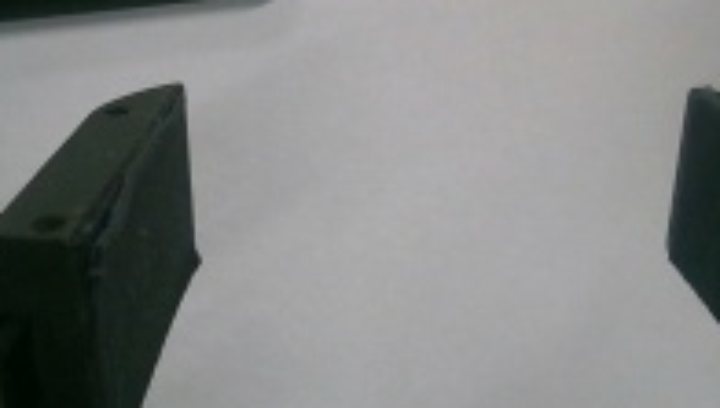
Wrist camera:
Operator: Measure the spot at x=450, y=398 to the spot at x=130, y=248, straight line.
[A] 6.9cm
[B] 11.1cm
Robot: B
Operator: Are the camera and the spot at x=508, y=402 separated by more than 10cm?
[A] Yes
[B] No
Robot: A
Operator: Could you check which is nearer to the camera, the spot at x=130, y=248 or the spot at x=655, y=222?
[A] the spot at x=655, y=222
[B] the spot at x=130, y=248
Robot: B
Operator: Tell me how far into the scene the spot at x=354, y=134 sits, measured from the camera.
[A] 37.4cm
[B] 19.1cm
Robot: B
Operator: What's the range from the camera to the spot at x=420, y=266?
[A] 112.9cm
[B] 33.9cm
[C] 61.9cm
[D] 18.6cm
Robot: D
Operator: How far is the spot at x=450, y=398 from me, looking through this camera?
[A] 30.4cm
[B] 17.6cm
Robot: B
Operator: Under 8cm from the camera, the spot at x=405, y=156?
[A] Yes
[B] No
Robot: B
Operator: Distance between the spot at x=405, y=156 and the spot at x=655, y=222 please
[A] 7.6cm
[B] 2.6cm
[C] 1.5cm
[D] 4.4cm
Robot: A
